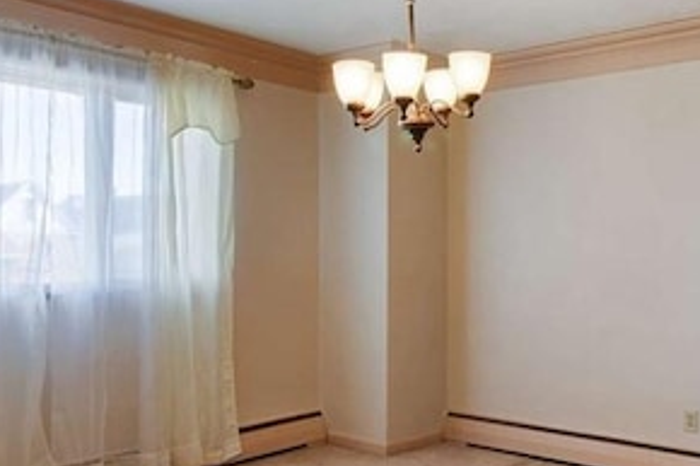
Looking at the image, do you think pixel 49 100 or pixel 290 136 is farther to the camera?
pixel 290 136

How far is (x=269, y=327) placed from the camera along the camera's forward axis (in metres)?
5.00

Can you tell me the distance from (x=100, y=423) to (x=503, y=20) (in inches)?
117

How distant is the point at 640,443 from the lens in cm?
435

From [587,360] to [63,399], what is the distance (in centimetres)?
290

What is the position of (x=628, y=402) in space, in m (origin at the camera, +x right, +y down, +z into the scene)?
(1.62, 0.98, 4.43)

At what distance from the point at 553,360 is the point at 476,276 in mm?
774

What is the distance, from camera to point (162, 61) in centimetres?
438

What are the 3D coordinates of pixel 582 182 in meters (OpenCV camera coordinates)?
(1.41, -0.30, 4.68)

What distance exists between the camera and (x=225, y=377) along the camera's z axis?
459 centimetres

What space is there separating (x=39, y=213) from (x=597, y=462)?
3.31 metres

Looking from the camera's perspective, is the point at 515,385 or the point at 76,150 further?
the point at 515,385

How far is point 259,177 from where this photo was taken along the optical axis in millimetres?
4987

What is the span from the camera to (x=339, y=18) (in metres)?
4.34

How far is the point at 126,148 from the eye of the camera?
4284mm

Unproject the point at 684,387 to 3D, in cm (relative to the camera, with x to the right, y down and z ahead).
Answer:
(186, 86, 421)

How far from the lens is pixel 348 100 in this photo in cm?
291

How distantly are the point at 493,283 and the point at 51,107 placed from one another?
2.79 meters

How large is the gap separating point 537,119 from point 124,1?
247 cm

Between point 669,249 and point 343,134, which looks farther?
point 343,134

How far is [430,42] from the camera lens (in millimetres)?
4780
